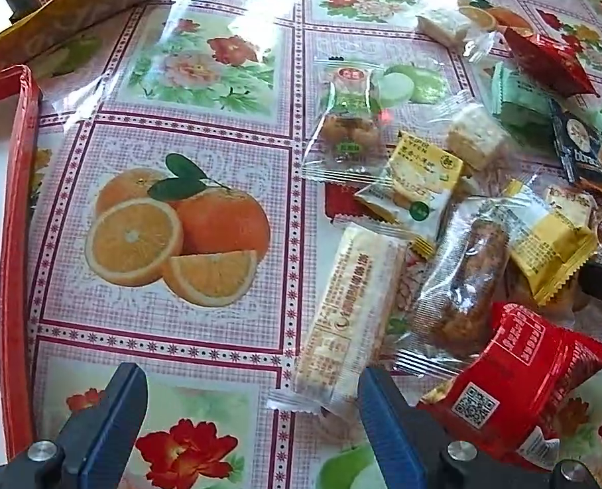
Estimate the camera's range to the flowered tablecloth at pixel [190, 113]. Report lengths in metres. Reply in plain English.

Somewhere near 0.220 meters.

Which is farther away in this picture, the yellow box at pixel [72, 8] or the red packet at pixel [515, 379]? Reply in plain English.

The yellow box is further away.

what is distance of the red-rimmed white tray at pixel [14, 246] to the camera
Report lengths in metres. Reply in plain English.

Around 0.139 meters.

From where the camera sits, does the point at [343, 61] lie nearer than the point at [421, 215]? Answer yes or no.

no

